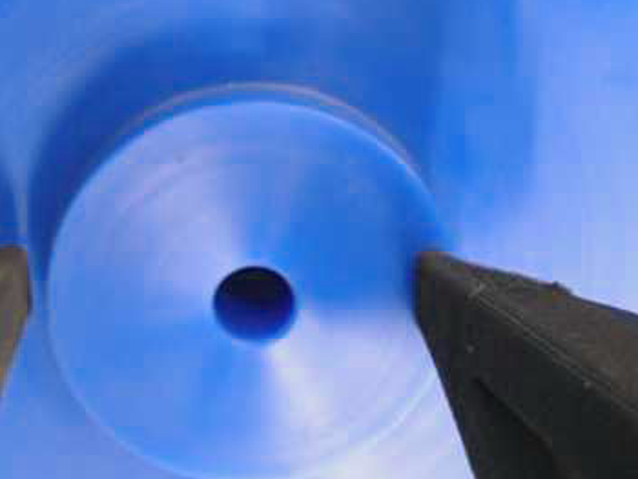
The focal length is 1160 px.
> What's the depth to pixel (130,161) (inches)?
Approximately 6.8 in.
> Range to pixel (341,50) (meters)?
Roughly 0.179 m from the viewpoint.
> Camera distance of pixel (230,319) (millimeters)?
Approximately 184 mm.
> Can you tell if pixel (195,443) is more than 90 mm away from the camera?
Yes
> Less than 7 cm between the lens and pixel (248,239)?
No
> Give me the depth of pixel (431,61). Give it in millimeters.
181 mm, roughly.
